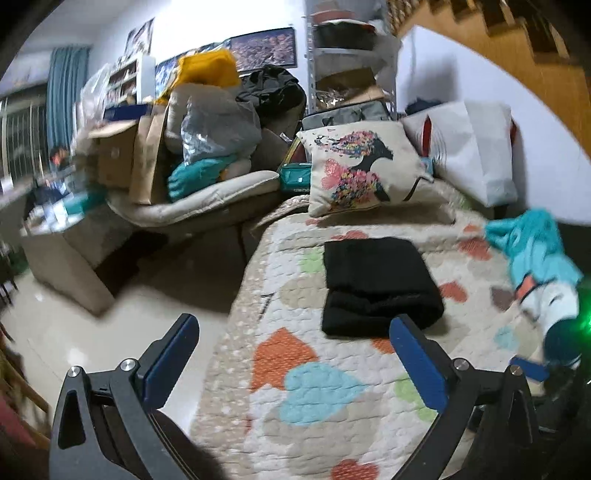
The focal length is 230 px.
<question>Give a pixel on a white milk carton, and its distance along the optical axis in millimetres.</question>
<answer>I can't find the white milk carton in this picture.</answer>
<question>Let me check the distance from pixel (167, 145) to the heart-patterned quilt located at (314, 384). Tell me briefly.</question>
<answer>Estimated: 908 mm.</answer>
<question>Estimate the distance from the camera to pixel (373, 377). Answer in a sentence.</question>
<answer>It's 225 mm away.</answer>
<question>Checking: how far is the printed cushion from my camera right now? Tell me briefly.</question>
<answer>Estimated at 526 mm.</answer>
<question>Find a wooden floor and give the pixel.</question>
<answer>I don't see the wooden floor anywhere in the frame.</answer>
